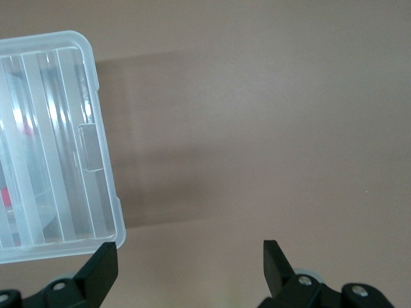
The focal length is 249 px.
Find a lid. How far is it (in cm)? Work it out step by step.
Location: (58, 141)
Edges: (37, 35), (63, 256)
Apparent size = √((63 − 37)² + (256 − 35)²) = 223 px
True size ≈ 40.4 cm
Distance = focal length × true size / apparent size = 249 × 40.4 / 223 = 45.1 cm
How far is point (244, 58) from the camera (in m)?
0.59
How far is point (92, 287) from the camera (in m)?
0.12
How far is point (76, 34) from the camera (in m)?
0.41
